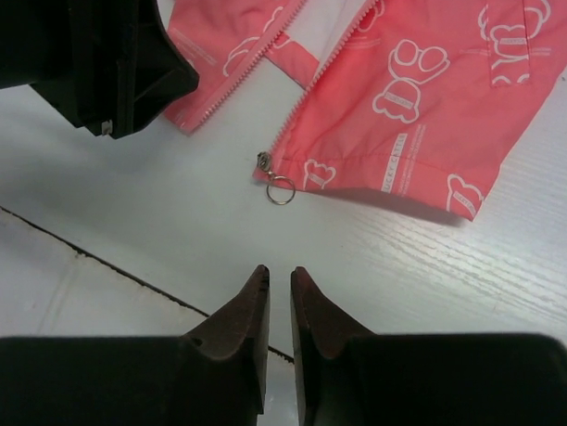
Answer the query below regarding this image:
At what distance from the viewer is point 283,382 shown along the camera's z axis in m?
0.236

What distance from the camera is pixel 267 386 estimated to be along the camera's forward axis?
0.238 metres

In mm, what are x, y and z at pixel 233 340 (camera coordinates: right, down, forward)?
(-11, 27, 77)

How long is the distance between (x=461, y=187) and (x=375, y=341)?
19.6 cm

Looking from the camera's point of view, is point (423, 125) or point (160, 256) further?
point (160, 256)

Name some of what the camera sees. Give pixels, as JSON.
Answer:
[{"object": "ring", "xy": [280, 188]}]

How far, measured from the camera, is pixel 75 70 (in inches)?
6.63

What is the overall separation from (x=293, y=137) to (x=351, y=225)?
74 millimetres

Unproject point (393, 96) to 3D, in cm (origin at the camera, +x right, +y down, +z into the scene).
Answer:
(6.9, -7.3, 22.9)

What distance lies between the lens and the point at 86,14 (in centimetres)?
15.5

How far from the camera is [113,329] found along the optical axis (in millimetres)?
271

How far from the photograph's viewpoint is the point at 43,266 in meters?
0.297

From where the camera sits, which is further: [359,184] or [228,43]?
[228,43]

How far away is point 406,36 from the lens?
0.245m

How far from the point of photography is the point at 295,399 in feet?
0.766

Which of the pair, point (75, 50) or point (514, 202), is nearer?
point (75, 50)

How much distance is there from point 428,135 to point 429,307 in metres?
0.105

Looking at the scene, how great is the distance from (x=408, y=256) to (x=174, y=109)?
206mm
